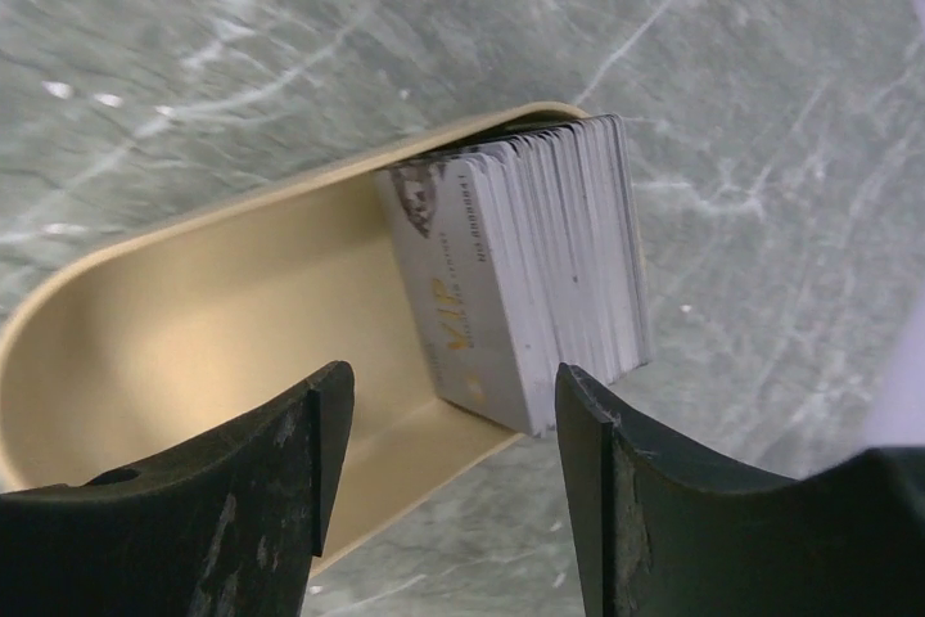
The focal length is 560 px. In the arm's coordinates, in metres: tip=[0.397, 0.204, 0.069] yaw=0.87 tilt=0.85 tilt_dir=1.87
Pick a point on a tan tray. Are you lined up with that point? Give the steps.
Tan tray: pixel (197, 315)
Going straight down, the gripper lands at: (374, 334)
Error right in the picture ~ -0.056 m
Error up in the picture ~ 0.013 m
Picture right, in the arm's axes = (cos(yaw), sin(yaw)) = (cos(0.87), sin(0.87)) = (0.645, 0.764)
Picture up, in the arm's axes = (-sin(yaw), cos(yaw)) = (-0.764, 0.645)
Move = error right * picture right + error up * picture up = -0.056 * (0.645, 0.764) + 0.013 * (-0.764, 0.645) = (-0.046, -0.034) m
Target = tip + move = (0.397, 0.204) + (-0.046, -0.034) = (0.351, 0.170) m
Distance to move = sqrt((-0.046)**2 + (-0.034)**2) = 0.057 m
Lined up (within 0.02 m)? 0.057 >= 0.02, so no
